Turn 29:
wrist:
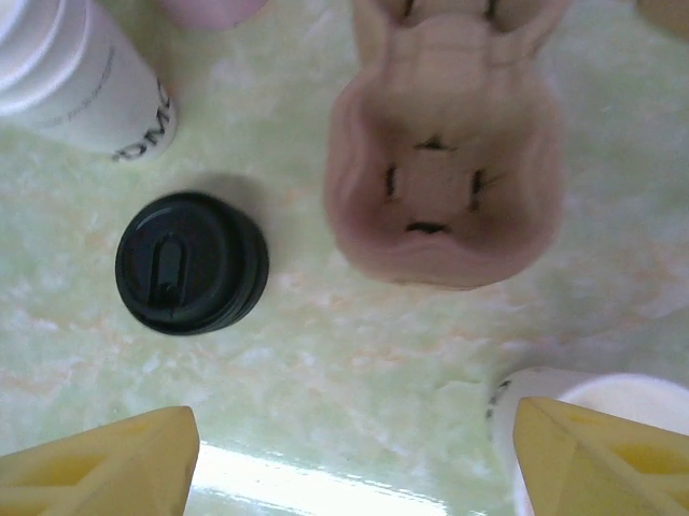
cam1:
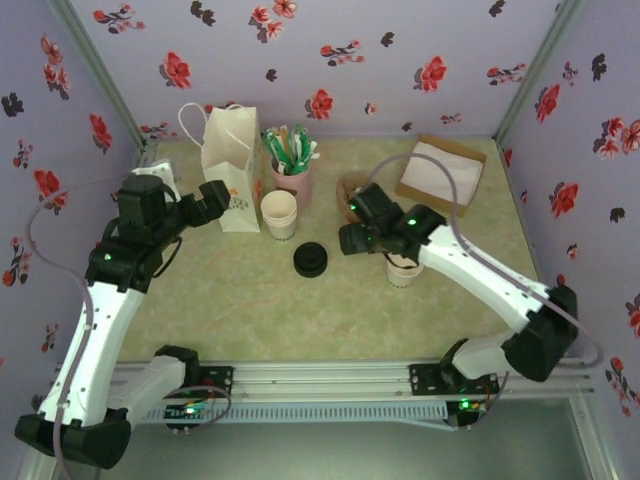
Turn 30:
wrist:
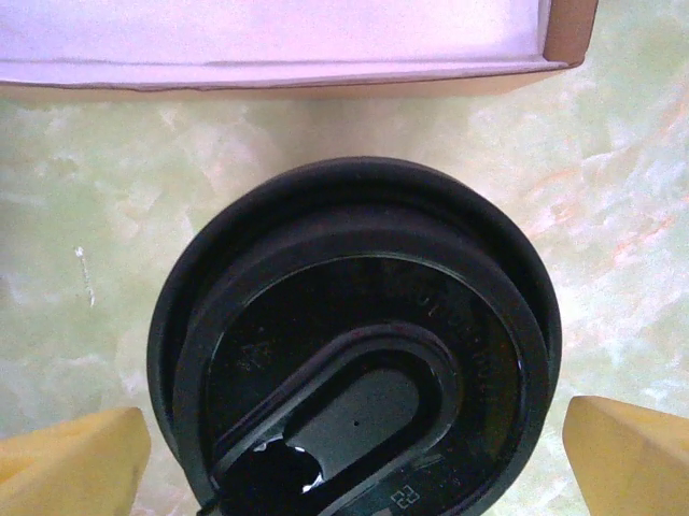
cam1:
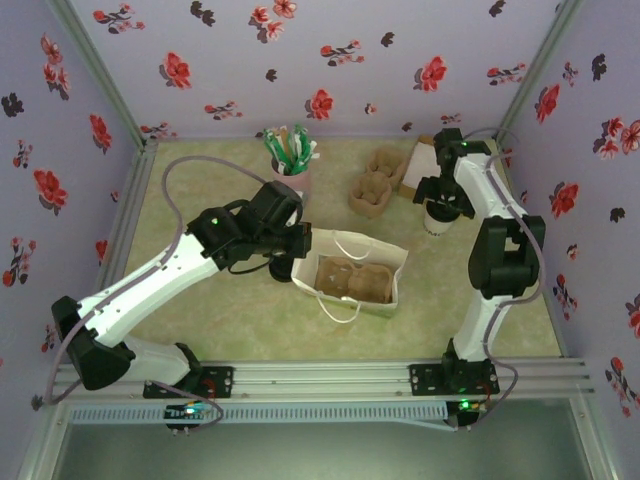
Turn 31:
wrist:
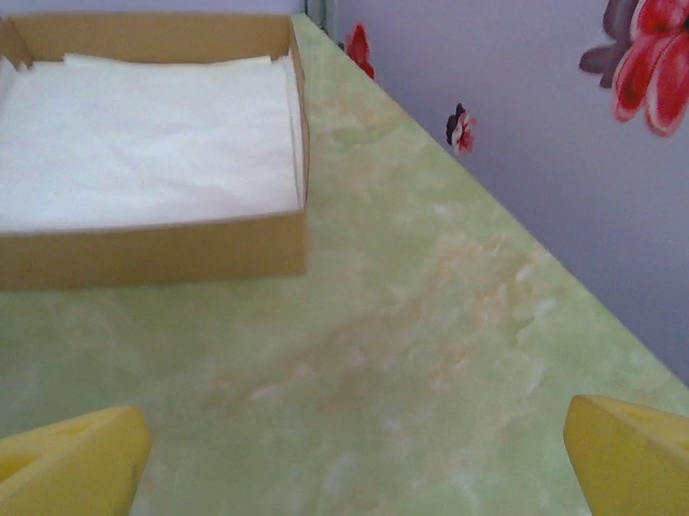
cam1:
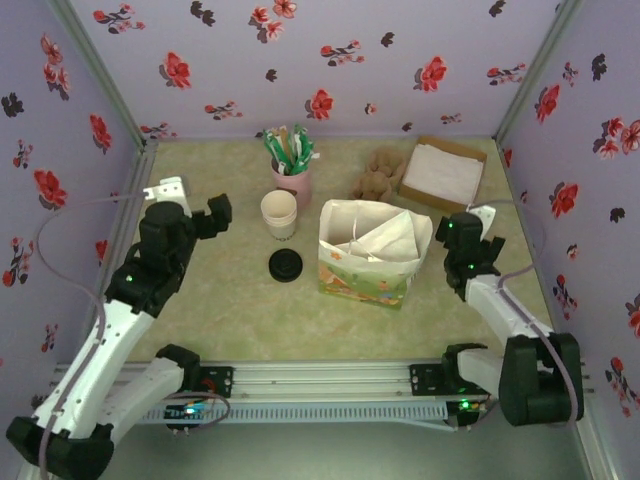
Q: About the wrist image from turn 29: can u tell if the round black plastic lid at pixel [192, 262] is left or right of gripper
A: Left
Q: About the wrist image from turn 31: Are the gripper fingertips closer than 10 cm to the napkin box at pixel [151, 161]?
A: Nope
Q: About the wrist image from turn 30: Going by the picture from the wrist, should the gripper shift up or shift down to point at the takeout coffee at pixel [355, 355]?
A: Up
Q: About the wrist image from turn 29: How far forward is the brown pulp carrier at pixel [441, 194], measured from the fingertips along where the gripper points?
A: About 15.1 cm
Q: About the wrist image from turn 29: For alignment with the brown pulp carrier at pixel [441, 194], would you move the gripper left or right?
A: Right
